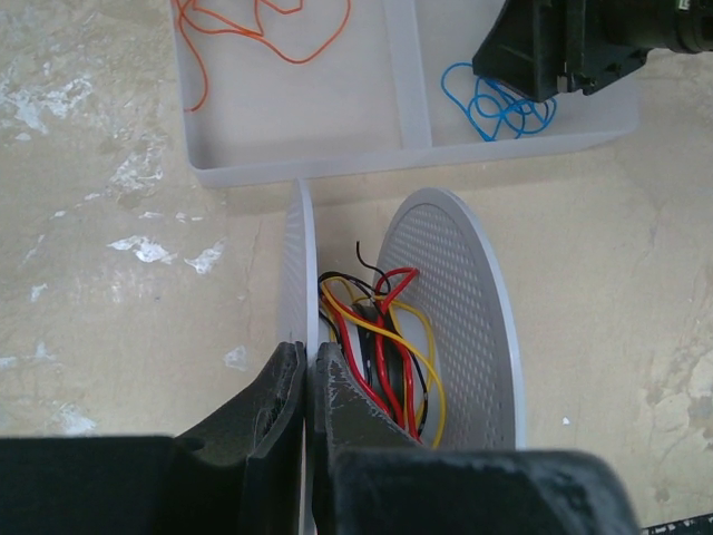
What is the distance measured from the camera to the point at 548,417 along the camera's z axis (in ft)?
1.213

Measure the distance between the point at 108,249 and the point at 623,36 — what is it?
31.9 cm

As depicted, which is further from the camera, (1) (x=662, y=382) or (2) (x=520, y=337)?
(1) (x=662, y=382)

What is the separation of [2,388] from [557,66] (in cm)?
38.9

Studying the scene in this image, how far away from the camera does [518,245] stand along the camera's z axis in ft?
1.196

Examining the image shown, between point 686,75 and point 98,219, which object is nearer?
point 98,219

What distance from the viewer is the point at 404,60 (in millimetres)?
344

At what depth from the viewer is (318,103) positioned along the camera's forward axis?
33.1 centimetres

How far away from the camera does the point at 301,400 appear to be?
0.101 meters

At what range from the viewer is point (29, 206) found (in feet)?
0.966

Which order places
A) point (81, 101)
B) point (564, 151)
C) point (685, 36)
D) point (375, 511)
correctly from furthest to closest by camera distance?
point (564, 151), point (81, 101), point (685, 36), point (375, 511)

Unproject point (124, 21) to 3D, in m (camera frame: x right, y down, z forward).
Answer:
(-0.152, -0.161, 0.307)

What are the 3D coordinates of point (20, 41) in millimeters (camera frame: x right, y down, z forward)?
(-214, -143, 294)

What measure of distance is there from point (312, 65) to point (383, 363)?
23.0cm

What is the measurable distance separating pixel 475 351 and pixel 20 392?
291 millimetres

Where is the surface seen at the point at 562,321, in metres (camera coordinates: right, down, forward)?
(0.157, 0.042, 0.372)

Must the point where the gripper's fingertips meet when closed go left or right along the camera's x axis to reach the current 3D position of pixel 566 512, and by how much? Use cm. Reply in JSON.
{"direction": "right", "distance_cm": 2.7}

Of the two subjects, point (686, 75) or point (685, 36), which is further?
point (686, 75)

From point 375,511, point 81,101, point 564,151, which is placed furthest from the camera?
point 564,151

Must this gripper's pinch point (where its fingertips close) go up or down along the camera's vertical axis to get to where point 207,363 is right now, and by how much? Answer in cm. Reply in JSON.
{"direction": "down", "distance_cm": 3.8}

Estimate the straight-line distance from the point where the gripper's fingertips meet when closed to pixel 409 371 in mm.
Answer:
55

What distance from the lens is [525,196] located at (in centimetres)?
36.6

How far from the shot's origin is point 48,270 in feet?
0.973

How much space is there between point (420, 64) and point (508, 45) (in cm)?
6.8

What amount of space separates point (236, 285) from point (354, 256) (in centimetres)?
8.4

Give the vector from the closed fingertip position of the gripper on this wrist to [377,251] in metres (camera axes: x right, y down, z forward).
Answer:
(0.028, -0.038, 0.195)

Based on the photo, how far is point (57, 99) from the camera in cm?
29.8
